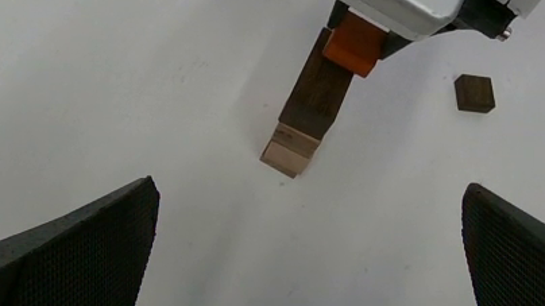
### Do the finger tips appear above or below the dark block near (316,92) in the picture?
below

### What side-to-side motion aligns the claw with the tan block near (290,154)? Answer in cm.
2.1 centimetres left

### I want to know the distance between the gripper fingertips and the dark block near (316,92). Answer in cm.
roughly 16.7 centimetres

